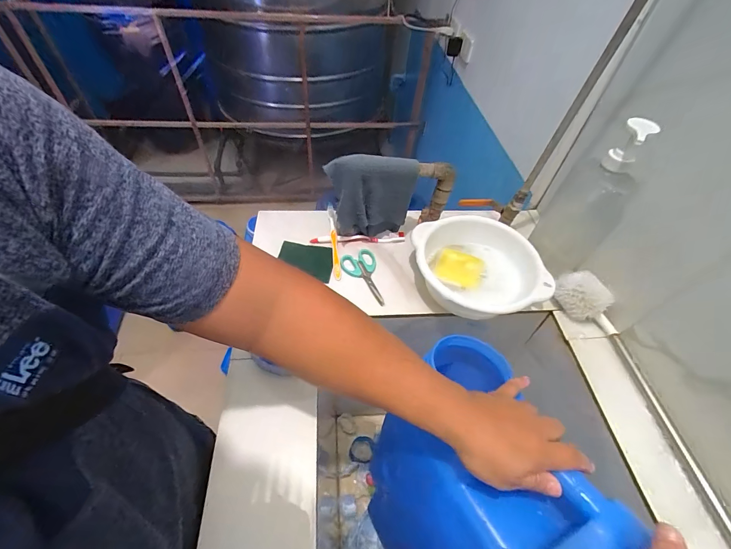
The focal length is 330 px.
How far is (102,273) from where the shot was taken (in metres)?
0.210

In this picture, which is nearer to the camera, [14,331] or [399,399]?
[14,331]

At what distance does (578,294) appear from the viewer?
54.2 centimetres

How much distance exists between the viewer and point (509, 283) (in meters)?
0.556

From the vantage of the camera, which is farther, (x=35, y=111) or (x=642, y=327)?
(x=642, y=327)

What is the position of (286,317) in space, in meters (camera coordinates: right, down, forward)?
(-0.071, 0.039, 0.296)

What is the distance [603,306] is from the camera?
0.533m

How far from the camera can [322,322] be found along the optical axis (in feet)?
1.006

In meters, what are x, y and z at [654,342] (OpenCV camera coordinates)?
(0.428, 0.101, 0.490)

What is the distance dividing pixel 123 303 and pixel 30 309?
58mm

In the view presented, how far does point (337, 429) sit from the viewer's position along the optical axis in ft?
2.689

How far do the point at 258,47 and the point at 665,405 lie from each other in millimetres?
1835

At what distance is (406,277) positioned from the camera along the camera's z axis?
61.2cm

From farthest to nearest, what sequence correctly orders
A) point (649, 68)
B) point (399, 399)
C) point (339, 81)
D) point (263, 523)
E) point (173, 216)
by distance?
point (339, 81), point (649, 68), point (263, 523), point (399, 399), point (173, 216)

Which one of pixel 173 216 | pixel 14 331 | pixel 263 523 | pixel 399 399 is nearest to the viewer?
pixel 14 331

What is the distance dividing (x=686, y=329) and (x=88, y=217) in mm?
666

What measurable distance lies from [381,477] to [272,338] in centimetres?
37.7

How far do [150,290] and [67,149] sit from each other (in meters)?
0.095

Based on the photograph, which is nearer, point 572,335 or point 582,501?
point 582,501

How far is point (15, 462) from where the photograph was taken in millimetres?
192

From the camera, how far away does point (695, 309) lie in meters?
0.444

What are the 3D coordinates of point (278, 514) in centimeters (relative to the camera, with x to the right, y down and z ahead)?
(-10.4, 28.6, 39.4)

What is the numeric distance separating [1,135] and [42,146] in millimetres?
16
